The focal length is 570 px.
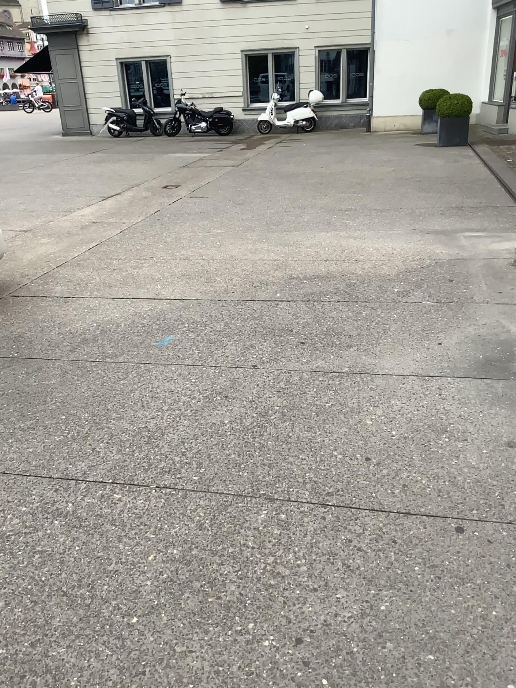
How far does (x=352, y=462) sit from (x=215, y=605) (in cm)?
90

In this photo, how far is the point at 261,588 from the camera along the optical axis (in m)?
1.90

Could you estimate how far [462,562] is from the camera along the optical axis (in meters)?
1.94

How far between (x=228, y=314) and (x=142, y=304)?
0.77 metres

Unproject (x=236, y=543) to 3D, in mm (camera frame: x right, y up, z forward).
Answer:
(-75, -756, 2094)

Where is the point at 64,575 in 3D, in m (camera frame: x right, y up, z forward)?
(-0.68, -0.84, 2.01)

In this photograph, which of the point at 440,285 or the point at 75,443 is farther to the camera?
the point at 440,285

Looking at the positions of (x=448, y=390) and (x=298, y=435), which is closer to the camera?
(x=298, y=435)

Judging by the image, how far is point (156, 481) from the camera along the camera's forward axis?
2.45 metres

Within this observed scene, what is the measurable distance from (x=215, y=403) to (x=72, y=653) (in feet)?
4.83

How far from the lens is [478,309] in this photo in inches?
155

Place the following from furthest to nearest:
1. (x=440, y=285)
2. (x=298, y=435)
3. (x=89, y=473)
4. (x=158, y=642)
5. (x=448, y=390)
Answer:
(x=440, y=285), (x=448, y=390), (x=298, y=435), (x=89, y=473), (x=158, y=642)

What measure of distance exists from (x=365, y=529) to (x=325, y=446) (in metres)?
0.55

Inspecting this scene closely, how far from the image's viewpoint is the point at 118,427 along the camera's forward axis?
287cm

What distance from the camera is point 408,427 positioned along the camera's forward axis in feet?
8.84

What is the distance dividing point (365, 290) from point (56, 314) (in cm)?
241

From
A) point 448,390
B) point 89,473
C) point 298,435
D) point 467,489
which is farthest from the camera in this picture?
point 448,390

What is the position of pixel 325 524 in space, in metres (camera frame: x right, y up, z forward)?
(0.26, -0.71, 2.15)

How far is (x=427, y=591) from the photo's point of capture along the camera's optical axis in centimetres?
184

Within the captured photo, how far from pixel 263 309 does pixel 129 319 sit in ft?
3.27

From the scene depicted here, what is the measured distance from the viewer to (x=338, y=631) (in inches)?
68.4

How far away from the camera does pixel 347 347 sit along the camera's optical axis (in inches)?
140

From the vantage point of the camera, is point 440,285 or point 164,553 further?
point 440,285
